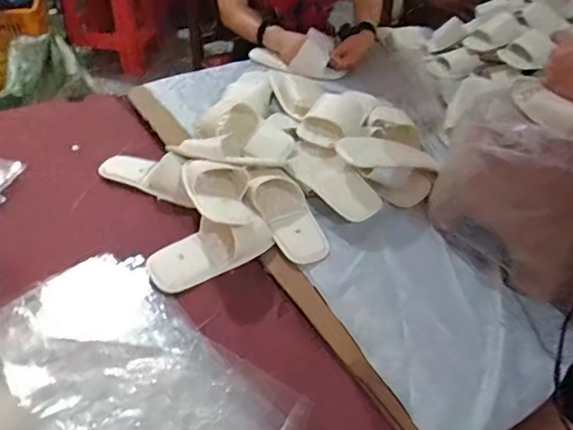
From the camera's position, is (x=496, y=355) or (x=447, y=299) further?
(x=447, y=299)

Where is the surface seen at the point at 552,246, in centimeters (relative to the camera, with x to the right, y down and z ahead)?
(39.1, 4.6, 72.7)

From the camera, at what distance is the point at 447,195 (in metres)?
0.775

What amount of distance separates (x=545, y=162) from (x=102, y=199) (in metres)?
0.648

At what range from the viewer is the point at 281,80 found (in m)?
1.011

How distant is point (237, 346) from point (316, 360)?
0.341ft

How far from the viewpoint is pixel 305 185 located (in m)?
0.815

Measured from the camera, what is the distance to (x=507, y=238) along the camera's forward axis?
0.717 meters

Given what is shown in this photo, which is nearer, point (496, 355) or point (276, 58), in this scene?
point (496, 355)

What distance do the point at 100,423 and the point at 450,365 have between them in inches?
16.70

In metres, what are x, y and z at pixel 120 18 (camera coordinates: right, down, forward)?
(-0.660, -0.781, 1.964)

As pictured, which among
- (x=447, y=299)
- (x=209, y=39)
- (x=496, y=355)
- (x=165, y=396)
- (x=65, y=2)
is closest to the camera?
(x=165, y=396)

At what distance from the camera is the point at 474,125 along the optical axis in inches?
26.85

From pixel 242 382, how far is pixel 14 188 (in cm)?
49.2

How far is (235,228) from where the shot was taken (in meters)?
0.720

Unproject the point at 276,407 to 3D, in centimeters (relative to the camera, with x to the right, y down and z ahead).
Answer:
(-1.2, 22.7, 58.4)

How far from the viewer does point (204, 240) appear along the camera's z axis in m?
0.749

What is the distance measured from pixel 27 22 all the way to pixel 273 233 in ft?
5.245

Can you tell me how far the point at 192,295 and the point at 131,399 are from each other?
0.162 metres

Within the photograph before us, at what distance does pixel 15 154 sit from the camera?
2.887ft

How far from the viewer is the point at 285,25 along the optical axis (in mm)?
1187

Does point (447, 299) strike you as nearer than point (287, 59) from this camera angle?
Yes

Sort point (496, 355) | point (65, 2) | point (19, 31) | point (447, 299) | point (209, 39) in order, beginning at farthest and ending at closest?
1. point (65, 2)
2. point (19, 31)
3. point (209, 39)
4. point (447, 299)
5. point (496, 355)
